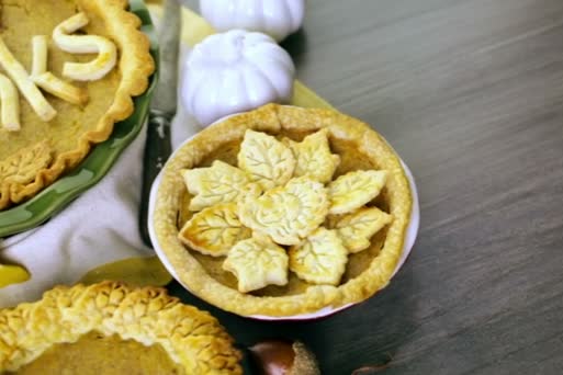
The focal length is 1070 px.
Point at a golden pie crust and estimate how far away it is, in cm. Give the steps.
Location: (296, 291)
Opposite edges: (151, 223), (411, 199)
Apparent size = √((411 - 151)² + (223 - 199)²) = 261 px
Physical size ≈ 15.7 cm
Distance from the camera = focal length · physical size / apparent size = 1070 · 15.7 / 261 = 64.4 cm
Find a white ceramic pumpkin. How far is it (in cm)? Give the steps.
Location: (235, 75)
Opposite edges: (181, 90), (291, 59)
Apparent size = √((291 - 181)² + (90 - 59)²) = 114 px
Physical size ≈ 7.6 cm
Distance from the camera = focal length · physical size / apparent size = 1070 · 7.6 / 114 = 71.3 cm
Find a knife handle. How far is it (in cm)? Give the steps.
Location: (154, 161)
Opposite edges: (144, 242), (161, 111)
Apparent size = √((161 - 144)² + (242 - 111)²) = 132 px
Physical size ≈ 8.8 cm
Distance from the camera = focal length · physical size / apparent size = 1070 · 8.8 / 132 = 71.3 cm
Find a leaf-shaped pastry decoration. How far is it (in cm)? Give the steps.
Location: (288, 211)
Opposite edges: (243, 223), (327, 200)
Apparent size = √((327 - 243)² + (223 - 200)²) = 87 px
Physical size ≈ 5.2 cm
Distance from the camera = focal length · physical size / apparent size = 1070 · 5.2 / 87 = 64.0 cm
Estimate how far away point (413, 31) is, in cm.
84.0
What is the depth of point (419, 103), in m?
0.780
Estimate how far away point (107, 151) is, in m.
0.632
